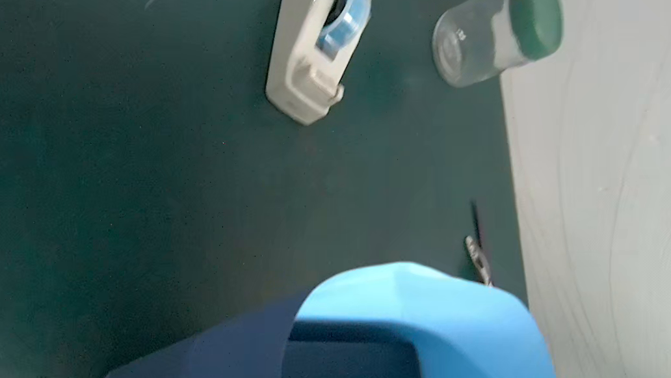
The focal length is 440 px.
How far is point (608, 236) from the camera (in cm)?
60.3
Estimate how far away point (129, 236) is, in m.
0.277
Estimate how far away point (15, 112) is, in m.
0.241
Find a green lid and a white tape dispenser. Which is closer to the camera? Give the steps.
Green lid: pixel (534, 3), depth ~ 42.6 cm
White tape dispenser: pixel (326, 0), depth ~ 33.8 cm
Depths: 33.8 < 42.6
Answer: white tape dispenser
